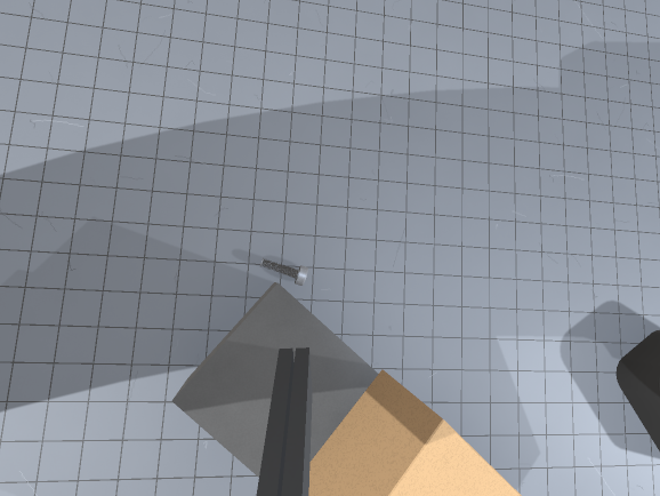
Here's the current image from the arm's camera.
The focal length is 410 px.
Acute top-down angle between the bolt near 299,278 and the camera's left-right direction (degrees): 18°
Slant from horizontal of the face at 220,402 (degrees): 0°
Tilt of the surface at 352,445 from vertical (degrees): 27°
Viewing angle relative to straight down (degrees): 11°
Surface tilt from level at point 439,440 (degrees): 27°
